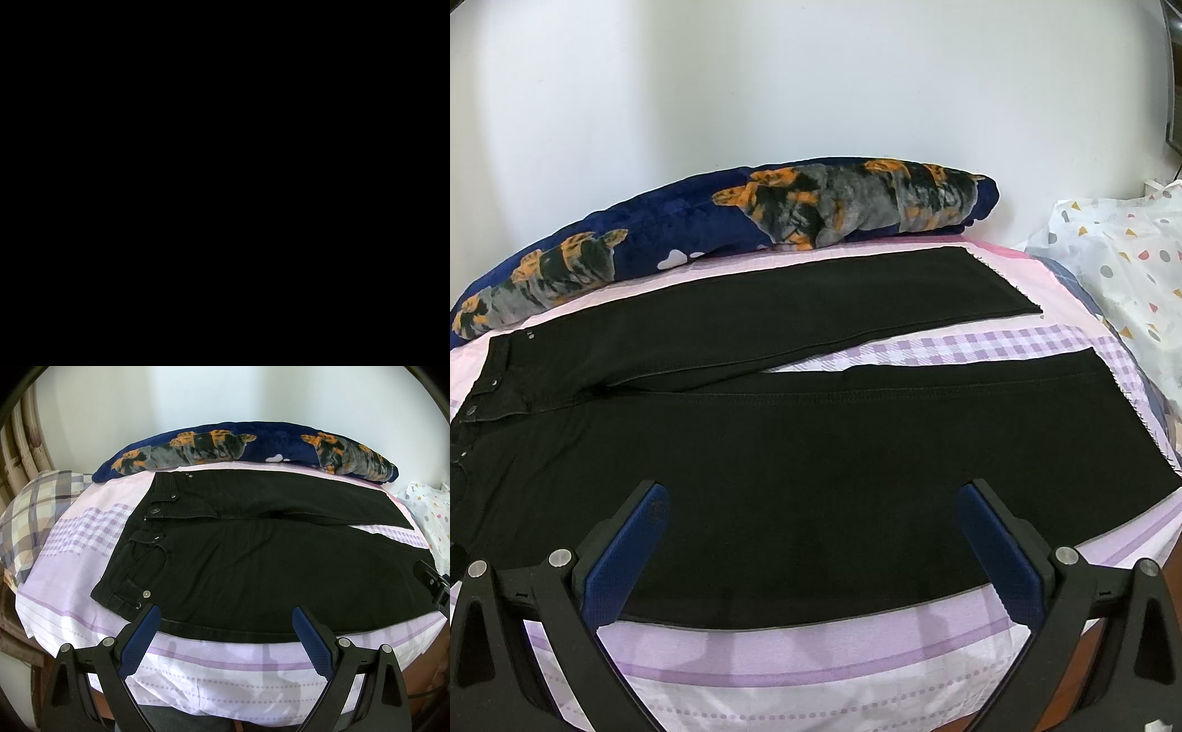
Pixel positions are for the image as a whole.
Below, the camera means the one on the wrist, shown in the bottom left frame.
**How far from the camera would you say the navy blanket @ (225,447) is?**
Approximately 403 mm

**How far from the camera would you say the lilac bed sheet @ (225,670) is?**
Approximately 152 mm

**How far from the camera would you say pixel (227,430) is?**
Approximately 392 mm

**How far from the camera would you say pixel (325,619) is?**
Approximately 177 mm

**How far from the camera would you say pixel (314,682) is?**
Approximately 134 mm

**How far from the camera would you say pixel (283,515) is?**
Approximately 280 mm

